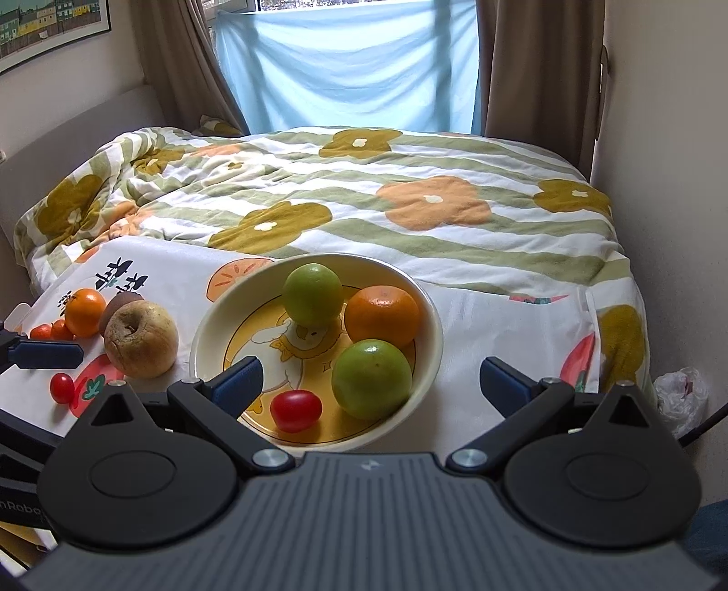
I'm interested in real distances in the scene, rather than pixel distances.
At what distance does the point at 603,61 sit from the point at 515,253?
92.6 centimetres

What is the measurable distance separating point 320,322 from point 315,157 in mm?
945

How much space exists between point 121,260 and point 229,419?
488mm

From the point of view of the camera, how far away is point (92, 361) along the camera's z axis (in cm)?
27.3

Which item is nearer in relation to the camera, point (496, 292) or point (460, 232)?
point (496, 292)

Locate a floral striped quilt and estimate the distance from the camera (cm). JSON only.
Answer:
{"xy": [364, 204], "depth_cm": 80.4}

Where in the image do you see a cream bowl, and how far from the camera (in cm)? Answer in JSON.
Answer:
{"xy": [427, 309], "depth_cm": 26.0}

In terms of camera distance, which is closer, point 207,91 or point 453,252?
point 453,252

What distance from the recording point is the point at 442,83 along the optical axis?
1.286 metres

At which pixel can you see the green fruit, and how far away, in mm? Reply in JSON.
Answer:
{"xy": [371, 379], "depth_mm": 201}

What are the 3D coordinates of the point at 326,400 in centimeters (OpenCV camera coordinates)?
(-3.1, 8.9, 23.8)

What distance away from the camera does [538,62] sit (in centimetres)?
95.7

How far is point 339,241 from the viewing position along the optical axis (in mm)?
690

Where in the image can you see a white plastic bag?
(683, 395)

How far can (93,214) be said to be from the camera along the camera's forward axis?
836 mm

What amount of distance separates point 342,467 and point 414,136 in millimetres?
1180

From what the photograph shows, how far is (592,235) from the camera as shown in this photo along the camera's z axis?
2.002ft

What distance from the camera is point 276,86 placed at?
144.6 centimetres

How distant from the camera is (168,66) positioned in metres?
1.299

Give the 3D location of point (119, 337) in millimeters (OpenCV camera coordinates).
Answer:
(-208, 49, 226)

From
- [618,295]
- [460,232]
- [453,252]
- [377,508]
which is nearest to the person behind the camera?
[377,508]
